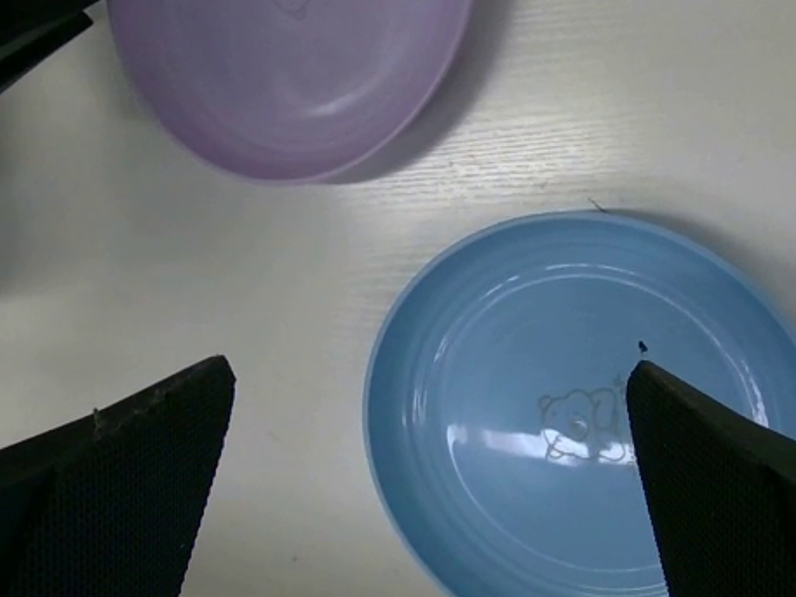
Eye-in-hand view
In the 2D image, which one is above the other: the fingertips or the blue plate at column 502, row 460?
The fingertips.
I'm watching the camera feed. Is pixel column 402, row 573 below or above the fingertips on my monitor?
Below.
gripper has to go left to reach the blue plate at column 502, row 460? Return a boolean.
False
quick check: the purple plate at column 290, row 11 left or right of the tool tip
Left.
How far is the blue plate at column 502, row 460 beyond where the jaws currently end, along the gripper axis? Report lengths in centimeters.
6.4 cm.
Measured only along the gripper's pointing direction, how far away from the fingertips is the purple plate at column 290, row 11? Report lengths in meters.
0.234 m.
